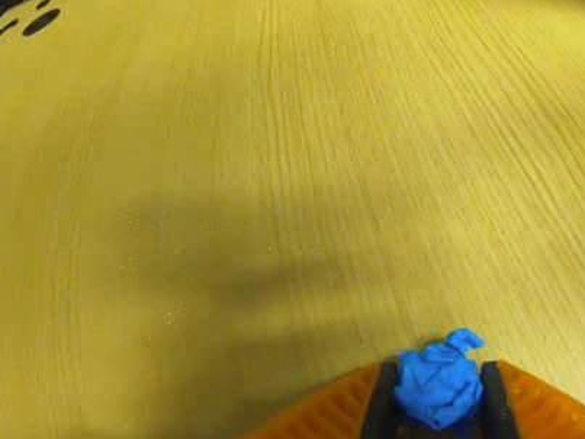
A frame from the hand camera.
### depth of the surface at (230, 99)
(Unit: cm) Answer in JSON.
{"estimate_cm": 25.8}

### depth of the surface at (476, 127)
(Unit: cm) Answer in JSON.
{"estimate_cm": 20.0}

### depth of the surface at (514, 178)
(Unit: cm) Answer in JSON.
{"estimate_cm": 18.0}

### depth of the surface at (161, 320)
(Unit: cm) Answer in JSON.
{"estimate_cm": 19.1}

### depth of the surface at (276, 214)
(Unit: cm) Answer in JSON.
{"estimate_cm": 20.4}

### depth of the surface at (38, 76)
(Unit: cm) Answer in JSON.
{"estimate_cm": 35.4}

